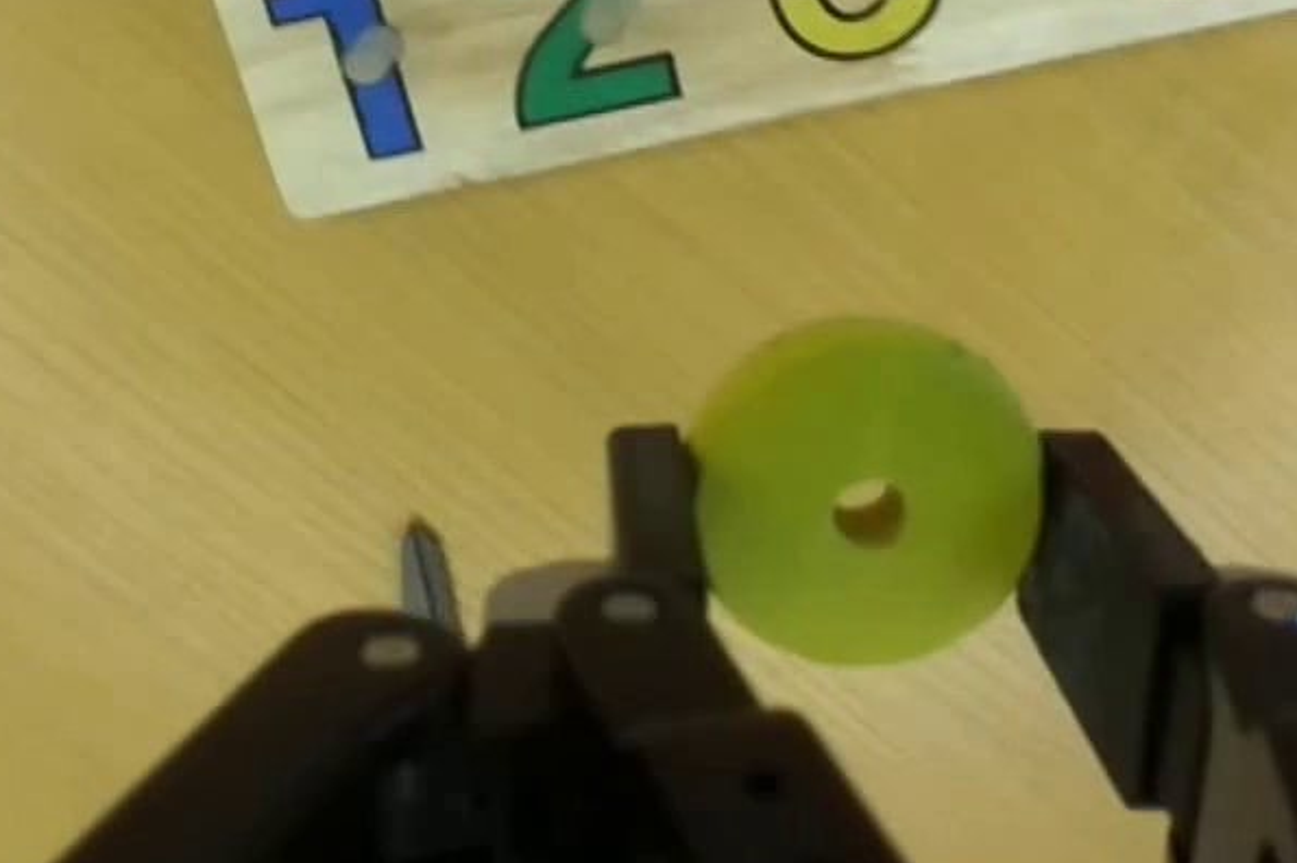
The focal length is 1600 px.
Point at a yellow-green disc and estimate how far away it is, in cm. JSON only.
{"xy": [862, 432], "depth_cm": 15.9}
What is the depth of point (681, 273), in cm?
29.4
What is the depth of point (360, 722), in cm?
10.9
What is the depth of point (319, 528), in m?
0.328
